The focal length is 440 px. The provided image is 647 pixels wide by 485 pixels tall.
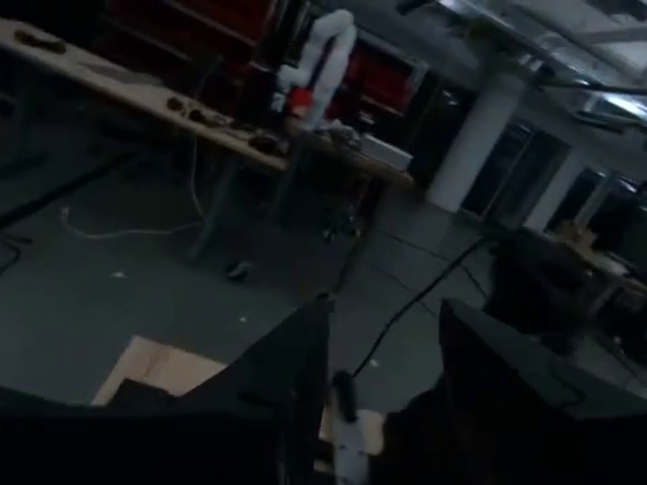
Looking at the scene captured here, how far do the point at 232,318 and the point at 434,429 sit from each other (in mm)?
1884

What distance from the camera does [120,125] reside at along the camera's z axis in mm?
3525

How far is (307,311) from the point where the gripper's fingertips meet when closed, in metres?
0.024

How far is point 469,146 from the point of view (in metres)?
5.387

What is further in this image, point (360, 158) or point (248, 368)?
point (360, 158)

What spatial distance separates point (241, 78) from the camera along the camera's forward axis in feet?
11.241

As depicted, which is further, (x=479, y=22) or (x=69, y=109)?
(x=479, y=22)

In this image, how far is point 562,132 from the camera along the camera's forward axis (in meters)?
5.221

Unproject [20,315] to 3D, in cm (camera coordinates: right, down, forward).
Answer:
(-119.2, 29.1, 178.0)

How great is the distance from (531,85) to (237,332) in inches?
187.72

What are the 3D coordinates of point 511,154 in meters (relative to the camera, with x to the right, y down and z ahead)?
(2.392, -1.121, 5.401)

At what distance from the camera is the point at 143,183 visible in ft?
10.864

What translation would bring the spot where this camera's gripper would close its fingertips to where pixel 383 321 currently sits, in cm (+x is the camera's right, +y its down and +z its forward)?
(39.2, 51.1, 281.2)

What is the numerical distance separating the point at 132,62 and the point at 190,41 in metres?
0.455

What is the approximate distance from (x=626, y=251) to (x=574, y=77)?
2038 millimetres

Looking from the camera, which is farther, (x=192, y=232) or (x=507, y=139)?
(x=507, y=139)

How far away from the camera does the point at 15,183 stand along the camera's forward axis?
259.4cm

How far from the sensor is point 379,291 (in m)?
3.325

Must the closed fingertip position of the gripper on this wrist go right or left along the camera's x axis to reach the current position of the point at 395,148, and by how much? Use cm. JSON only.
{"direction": "right", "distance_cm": 38.8}

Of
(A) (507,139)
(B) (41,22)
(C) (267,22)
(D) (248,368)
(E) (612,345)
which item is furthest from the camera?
(A) (507,139)

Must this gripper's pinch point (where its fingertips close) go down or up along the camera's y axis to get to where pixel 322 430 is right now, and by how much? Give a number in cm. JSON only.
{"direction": "down", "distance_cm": 25.8}

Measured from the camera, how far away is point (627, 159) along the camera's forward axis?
5115mm

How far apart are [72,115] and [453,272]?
3.677 meters

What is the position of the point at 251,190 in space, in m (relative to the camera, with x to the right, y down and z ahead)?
(-0.540, -0.393, 3.358)

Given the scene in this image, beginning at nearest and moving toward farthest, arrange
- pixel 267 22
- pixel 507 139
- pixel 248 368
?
pixel 248 368 < pixel 267 22 < pixel 507 139

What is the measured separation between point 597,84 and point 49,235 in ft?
16.859

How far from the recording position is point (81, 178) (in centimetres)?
298.0
